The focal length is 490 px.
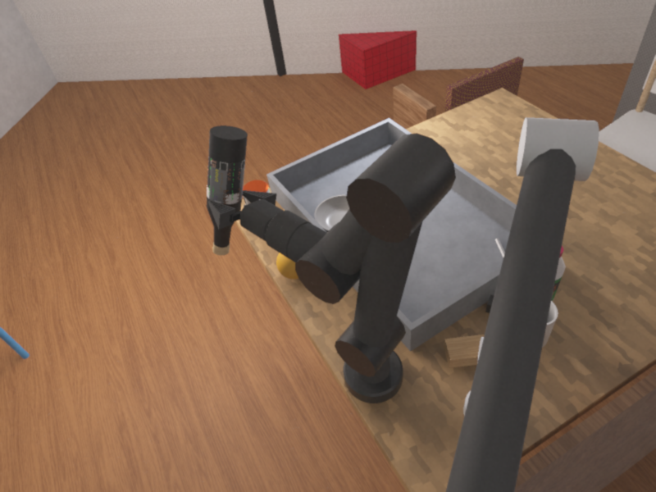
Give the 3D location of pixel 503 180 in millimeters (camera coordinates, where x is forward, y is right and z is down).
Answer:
(1276, 461, -171)

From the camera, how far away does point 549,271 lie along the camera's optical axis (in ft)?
1.355

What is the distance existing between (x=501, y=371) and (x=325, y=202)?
0.910m

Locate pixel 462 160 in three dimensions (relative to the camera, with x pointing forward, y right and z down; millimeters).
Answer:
(1353, 373, -238)

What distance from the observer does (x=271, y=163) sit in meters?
2.920

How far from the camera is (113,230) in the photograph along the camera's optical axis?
8.727 ft

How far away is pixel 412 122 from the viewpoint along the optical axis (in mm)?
2503

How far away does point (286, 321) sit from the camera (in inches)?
83.42

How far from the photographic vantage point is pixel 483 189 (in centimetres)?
116.1

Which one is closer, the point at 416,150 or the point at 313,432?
the point at 416,150

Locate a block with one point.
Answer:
(462,350)

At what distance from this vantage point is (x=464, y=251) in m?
1.121

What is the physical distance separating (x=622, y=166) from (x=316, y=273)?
100.1cm

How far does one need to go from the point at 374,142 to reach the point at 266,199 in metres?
0.658

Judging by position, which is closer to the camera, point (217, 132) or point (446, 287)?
point (217, 132)

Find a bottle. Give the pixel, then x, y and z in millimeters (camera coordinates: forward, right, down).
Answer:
[225,177], at (794, -166, -112)

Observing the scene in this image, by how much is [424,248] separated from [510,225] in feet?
0.678

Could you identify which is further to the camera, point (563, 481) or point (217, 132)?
point (563, 481)

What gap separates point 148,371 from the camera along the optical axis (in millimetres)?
2019
